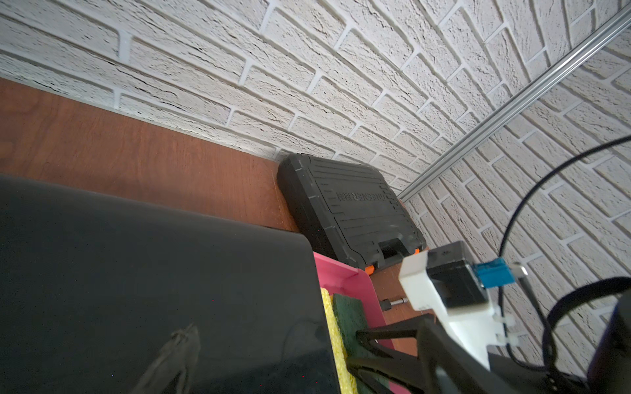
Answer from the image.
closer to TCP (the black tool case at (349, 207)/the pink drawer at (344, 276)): the pink drawer
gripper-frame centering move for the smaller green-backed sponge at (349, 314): 4.5 centimeters right, 13.8 centimeters down
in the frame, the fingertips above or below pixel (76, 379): above
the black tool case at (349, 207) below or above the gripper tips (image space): above
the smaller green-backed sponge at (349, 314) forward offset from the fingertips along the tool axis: 11.5 centimeters
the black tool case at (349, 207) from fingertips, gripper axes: 8.2 centimeters right, 13.2 centimeters down, 35.3 centimeters forward
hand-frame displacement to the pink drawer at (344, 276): 4.5 centimeters right, 13.0 centimeters down, 16.2 centimeters forward
